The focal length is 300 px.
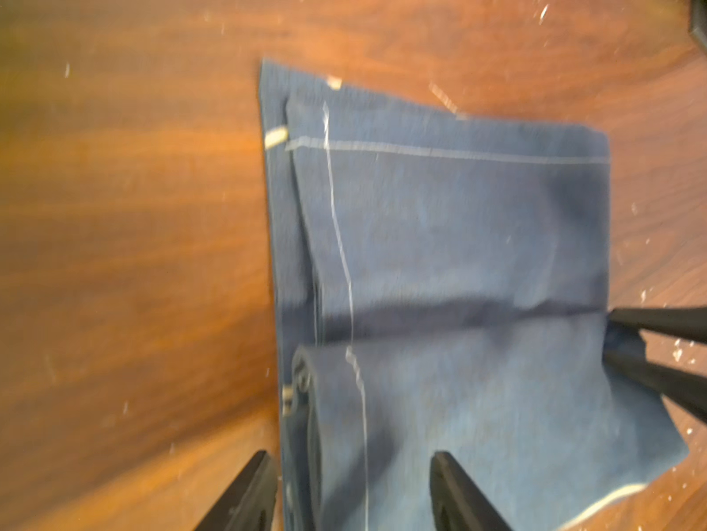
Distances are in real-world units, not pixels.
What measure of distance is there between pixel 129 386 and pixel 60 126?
0.308 ft

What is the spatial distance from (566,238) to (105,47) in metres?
0.26

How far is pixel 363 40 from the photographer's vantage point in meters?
0.16

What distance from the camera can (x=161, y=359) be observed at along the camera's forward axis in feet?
0.38

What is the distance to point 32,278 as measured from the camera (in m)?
0.10

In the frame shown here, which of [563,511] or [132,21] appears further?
[563,511]

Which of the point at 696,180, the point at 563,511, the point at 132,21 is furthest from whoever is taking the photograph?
the point at 696,180

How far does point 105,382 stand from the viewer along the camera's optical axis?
108 mm

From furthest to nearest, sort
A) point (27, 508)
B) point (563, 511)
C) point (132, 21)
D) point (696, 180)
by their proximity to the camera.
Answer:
point (696, 180) → point (563, 511) → point (132, 21) → point (27, 508)

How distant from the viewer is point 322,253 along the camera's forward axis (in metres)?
0.14

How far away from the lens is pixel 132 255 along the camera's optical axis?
0.11m

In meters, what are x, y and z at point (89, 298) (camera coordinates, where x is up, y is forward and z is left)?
(-0.011, 0.108, 0.098)

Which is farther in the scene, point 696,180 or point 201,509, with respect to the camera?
point 696,180

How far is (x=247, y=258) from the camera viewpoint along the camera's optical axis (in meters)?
0.13

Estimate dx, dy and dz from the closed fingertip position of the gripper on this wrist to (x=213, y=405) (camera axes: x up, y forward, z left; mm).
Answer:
(-3, 28, 57)

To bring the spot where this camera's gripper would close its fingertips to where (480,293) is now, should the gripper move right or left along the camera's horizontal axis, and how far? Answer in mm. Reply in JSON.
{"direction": "right", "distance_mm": 71}

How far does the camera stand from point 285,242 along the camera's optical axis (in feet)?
0.44

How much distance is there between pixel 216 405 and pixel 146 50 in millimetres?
139

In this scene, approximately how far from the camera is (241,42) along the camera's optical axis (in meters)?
0.13

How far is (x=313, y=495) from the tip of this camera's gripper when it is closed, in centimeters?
4.0

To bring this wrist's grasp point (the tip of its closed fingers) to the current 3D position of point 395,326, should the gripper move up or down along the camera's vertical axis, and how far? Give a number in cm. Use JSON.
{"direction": "up", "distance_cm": 2.4}

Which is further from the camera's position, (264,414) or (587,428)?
(587,428)

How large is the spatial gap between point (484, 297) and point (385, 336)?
2.43 inches

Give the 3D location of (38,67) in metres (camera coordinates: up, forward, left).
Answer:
(0.067, 0.106, 0.114)

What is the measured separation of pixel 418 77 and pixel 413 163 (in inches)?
1.96

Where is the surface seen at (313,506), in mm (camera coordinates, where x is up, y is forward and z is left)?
(-88, 114, 16)

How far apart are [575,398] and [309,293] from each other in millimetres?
156
